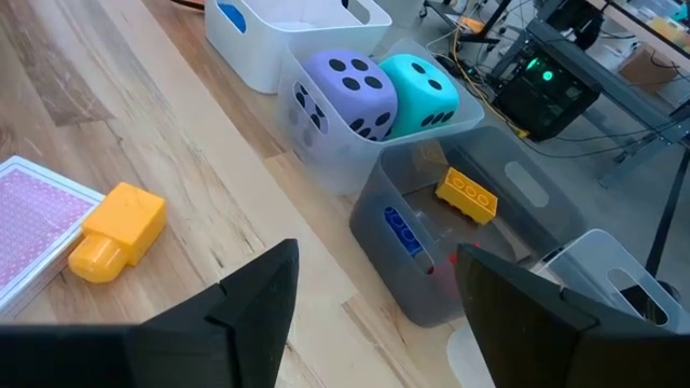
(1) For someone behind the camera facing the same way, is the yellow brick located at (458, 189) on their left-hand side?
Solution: no
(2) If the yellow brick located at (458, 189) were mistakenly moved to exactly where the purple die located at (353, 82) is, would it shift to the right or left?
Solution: left
